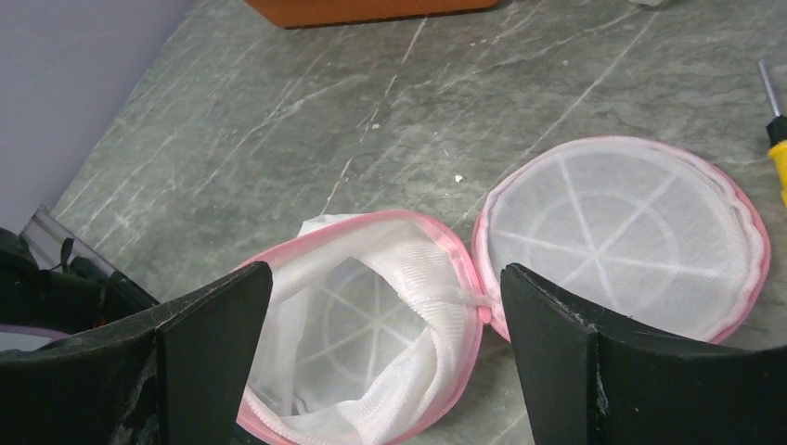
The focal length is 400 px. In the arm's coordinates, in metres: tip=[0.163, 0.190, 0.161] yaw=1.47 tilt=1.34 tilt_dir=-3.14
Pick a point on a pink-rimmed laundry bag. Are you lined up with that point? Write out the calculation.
Pink-rimmed laundry bag: pixel (371, 324)
Spot straight below the gripper: (473, 325)
Error right in the image ≈ -0.092 m
Error up in the image ≈ 0.015 m
Image right, in the arm's axes = (cos(yaw), sin(yaw)) = (cos(1.47), sin(1.47)) = (0.101, 0.995)
Image up, in the arm's axes = (-sin(yaw), cos(yaw)) = (-0.995, 0.101)
Move = error right * image right + error up * image up = -0.092 * (0.101, 0.995) + 0.015 * (-0.995, 0.101) = (-0.024, -0.090) m
Goal = tip + move = (0.163, 0.190) + (-0.024, -0.090) = (0.139, 0.100) m
Distance to move = sqrt((-0.024)^2 + (-0.090)^2) = 0.093 m
Lined up (within 0.02 m)? 0.093 >= 0.02, so no
